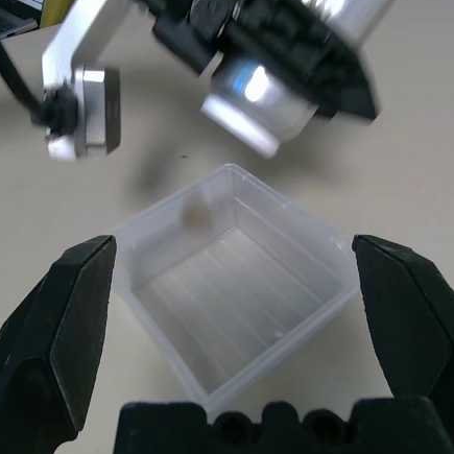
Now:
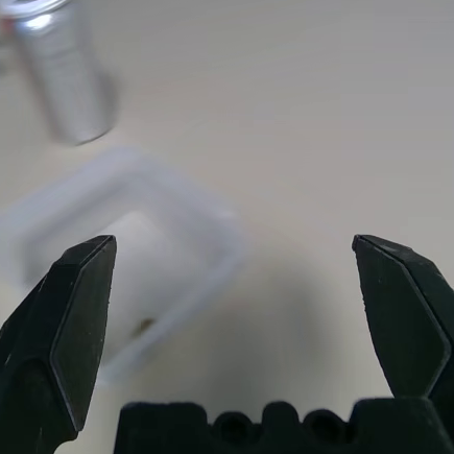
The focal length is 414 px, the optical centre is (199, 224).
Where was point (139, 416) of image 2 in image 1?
on the gripper
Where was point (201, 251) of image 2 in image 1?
[311, 277]
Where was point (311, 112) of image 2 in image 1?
[434, 127]
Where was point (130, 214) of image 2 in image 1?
[236, 231]
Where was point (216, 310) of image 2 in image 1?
[326, 344]
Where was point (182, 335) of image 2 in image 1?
[288, 367]
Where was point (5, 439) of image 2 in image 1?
on the gripper
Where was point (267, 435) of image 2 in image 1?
on the gripper
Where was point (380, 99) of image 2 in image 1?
out of view
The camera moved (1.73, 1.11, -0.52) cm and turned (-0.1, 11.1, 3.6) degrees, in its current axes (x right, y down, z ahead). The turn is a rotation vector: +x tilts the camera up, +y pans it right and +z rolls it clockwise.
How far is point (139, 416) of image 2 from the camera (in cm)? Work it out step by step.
In image 1: it moves with the camera, so can't triangulate
Estimated depth ≈ 6.0 cm
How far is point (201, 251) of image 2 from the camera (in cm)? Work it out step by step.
In image 1: (311, 277)
Lens distortion: small
Corrected for the turn = (311, 277) rotated by (0.1, -11.1, -3.6) degrees = (231, 270)
Disparity in x = 231 - 201 = 30 px
Pixels from centre = 231 - 199 = 32 px
Depth = (focal length * move right - pixels from centre * move ahead) / disparity = (414 * 1.73 - 32 * (-0.52)) / 30 = (716.22 - (-16.64)) / 30 = 732.86 / 30 = 24.4 cm
